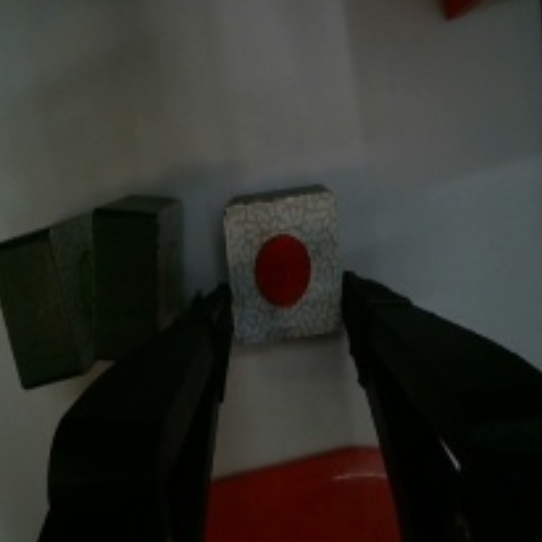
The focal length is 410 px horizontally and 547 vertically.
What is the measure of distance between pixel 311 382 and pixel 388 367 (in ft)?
0.165

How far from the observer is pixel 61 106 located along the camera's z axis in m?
0.136

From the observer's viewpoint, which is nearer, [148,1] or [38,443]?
[148,1]

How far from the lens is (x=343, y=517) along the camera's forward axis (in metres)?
0.160

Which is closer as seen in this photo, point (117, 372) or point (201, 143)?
point (117, 372)

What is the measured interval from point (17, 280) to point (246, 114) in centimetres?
7.9

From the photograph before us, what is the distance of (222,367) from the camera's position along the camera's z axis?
5.09 inches

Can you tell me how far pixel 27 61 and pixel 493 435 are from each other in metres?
0.154

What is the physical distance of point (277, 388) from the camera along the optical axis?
0.153 m

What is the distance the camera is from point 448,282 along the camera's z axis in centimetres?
14.6

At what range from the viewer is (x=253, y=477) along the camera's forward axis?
158 mm

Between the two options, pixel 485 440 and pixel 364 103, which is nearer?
pixel 485 440

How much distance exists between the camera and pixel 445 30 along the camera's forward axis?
132 mm

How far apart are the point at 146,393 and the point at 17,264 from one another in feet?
0.205

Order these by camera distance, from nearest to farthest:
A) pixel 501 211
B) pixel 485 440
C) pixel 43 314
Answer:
pixel 485 440
pixel 43 314
pixel 501 211

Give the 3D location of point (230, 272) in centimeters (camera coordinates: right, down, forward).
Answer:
(-1.3, 0.0, 13.4)

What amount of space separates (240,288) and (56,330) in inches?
2.18

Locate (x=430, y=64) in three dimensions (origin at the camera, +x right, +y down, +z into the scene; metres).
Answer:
(0.053, -0.051, 0.134)

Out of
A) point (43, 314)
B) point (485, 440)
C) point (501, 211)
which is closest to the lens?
point (485, 440)

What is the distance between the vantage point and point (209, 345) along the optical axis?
10.8 cm

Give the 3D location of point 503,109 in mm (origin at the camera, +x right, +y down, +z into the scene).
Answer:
(78, -41, 136)

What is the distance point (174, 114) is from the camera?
13.7cm

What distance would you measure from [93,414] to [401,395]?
0.081 metres
